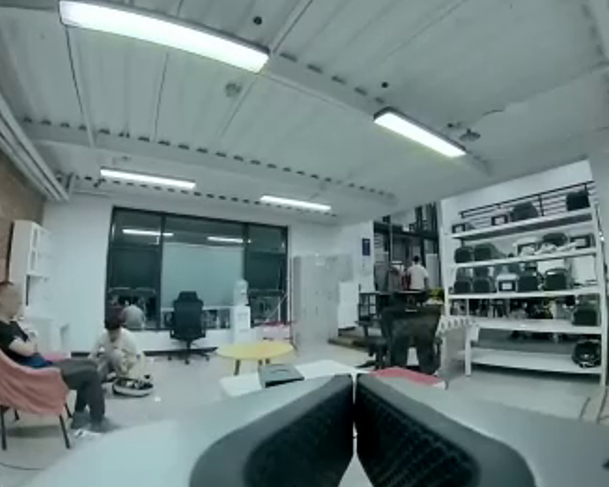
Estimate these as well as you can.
Pixel 404,157 is at a depth of 3.6 m.
From the viewpoint of this photo, pixel 111,262 is 4.6 m away.
The camera is separated from pixel 189,131 by 3.1 m.
Pixel 368,17 lies at roughly 1.5 m from the camera.
Comparing pixel 161,314 and pixel 492,264, the more distant object is pixel 161,314.
Measured from the camera, pixel 198,224 is 5.4 m away.
